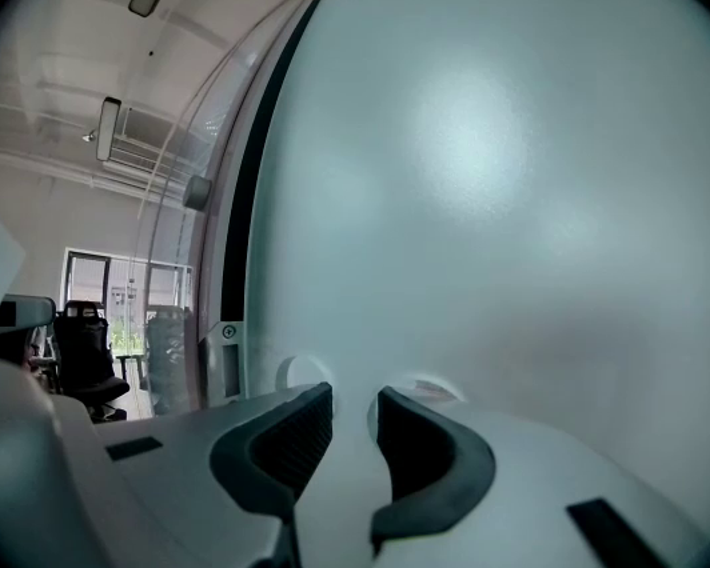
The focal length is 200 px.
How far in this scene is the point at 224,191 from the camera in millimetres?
138

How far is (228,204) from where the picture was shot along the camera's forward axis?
13.8 cm

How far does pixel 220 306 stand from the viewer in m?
0.13

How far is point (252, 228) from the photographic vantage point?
15.5cm

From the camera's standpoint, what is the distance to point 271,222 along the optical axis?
0.529ft

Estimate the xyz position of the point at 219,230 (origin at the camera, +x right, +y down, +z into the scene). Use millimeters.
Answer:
(-104, -41, 135)

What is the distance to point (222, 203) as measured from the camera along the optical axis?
0.449 feet

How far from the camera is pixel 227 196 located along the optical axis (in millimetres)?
138

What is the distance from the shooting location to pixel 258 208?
0.16 m

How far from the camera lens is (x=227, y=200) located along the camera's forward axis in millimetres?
138
